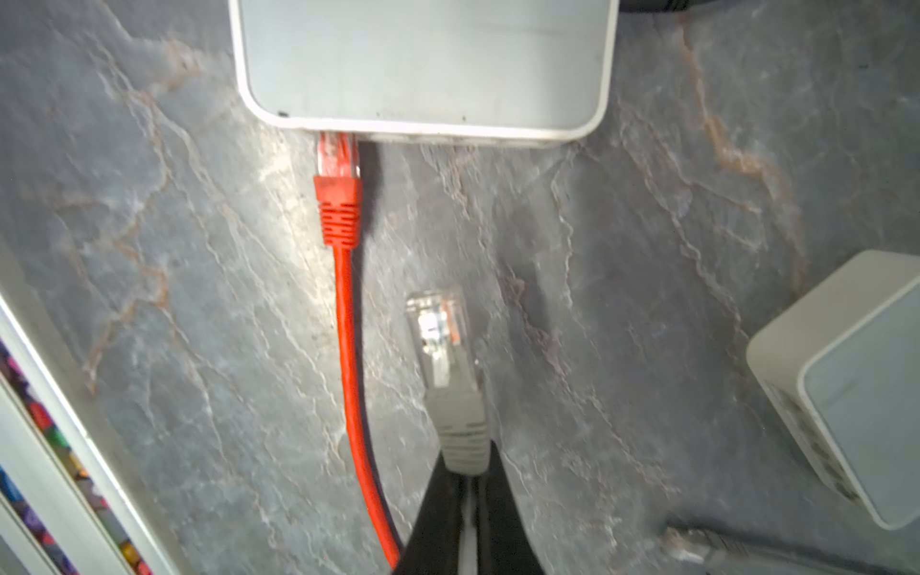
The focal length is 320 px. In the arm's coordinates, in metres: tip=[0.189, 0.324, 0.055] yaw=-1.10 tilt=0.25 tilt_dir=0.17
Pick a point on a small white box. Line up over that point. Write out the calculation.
Small white box: pixel (846, 388)
Where the gripper would land: (453, 380)
Offset right in the image ≈ 0.149 m
Offset up in the image ≈ 0.003 m
Image right, in the arm's axes = (cos(yaw), sin(yaw)) = (cos(-1.10), sin(-1.10)) = (0.454, -0.891)
Image up, in the arm's axes = (-sin(yaw), cos(yaw)) = (0.891, 0.454)
Move = offset right × image right + offset up × image up = 0.149 × (0.454, -0.891) + 0.003 × (0.891, 0.454) = (0.070, -0.131) m
Goal = tip + move = (0.189, 0.324) + (0.070, -0.131) = (0.259, 0.193) m
Distance to move = √(0.070² + (-0.131)²) = 0.149 m
Lined up to begin with (within 0.02 m)? 0.149 ≥ 0.02, so no
